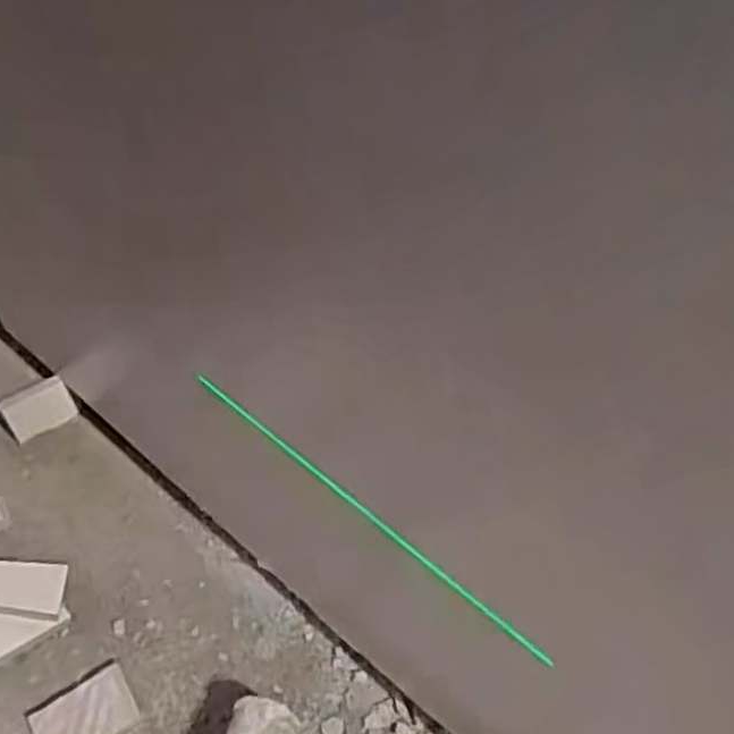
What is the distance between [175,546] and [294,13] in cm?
34.1

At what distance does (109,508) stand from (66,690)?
112 mm

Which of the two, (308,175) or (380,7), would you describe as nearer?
(380,7)

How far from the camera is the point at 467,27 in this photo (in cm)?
29.4

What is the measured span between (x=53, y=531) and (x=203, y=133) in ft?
0.944

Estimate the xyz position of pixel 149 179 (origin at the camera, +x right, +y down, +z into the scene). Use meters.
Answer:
(-0.099, -0.085, 0.377)

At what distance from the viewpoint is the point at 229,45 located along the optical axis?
25.5cm

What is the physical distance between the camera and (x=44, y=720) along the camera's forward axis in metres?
0.425

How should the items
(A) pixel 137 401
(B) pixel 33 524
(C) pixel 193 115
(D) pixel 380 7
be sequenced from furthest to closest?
(A) pixel 137 401 > (B) pixel 33 524 > (C) pixel 193 115 > (D) pixel 380 7

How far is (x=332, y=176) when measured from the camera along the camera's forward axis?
393 mm

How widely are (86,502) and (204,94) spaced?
1.006ft

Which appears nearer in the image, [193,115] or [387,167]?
[193,115]

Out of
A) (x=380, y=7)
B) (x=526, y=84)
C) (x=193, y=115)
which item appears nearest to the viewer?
(x=380, y=7)

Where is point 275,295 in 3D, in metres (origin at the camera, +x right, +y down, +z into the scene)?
(-0.055, -0.043, 0.494)

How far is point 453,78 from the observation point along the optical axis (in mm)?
330

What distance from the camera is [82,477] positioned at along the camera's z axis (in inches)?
20.56

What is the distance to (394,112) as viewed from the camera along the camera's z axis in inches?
13.48

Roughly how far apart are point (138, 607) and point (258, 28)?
1.116 ft

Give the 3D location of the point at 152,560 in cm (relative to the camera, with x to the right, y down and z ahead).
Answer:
(-12.6, 11.4, 48.5)

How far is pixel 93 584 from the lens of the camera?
1.572 ft

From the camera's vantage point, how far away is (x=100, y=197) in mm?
394

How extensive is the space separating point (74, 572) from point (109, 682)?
0.076 m
